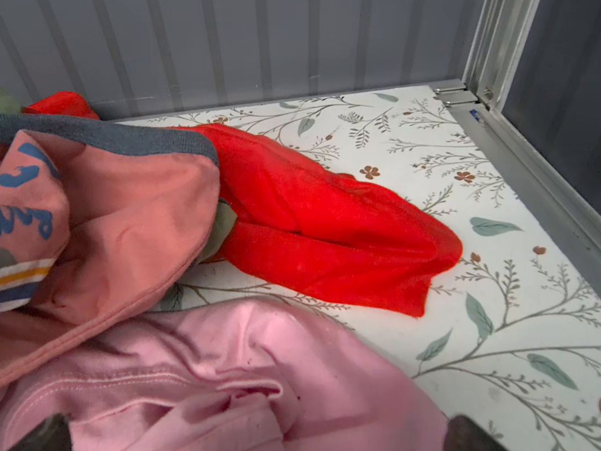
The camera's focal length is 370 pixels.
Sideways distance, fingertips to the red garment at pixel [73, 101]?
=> About 18.4 centimeters to the left, I think.
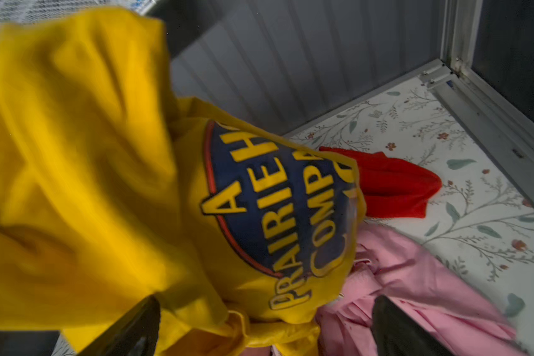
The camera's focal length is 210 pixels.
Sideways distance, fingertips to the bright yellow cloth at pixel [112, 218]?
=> About 5.6 centimeters to the left, I think.
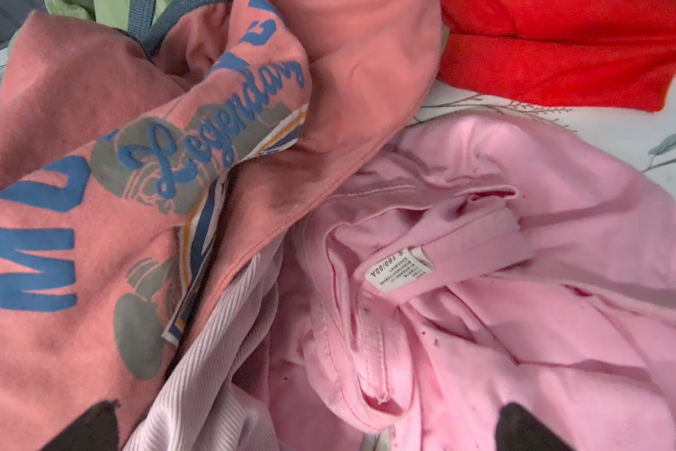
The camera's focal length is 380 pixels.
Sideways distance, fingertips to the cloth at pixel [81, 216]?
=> About 7.4 centimeters to the left, I think.
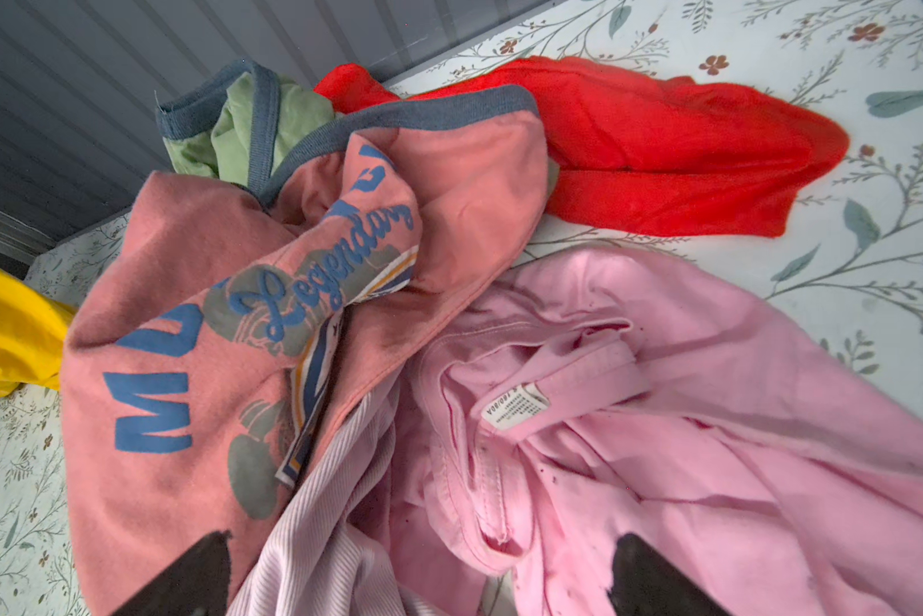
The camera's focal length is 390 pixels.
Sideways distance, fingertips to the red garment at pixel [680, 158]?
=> About 15.3 centimeters to the right, I think.
